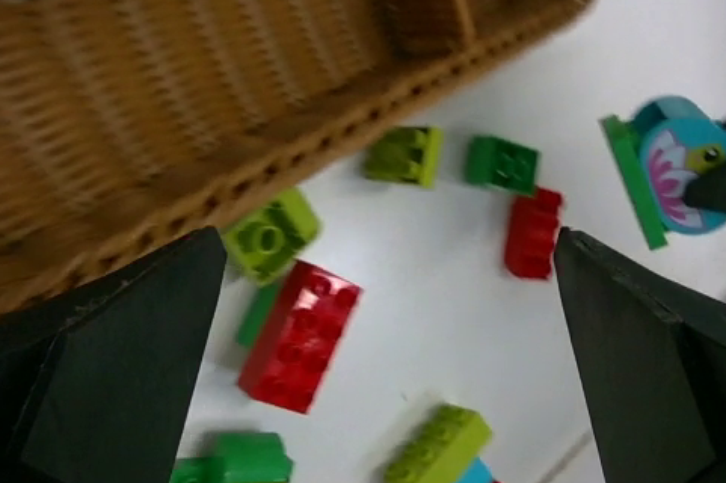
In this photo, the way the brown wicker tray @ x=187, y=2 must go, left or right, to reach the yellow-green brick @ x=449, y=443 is right.
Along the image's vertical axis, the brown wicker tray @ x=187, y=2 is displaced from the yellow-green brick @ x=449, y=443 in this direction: up.
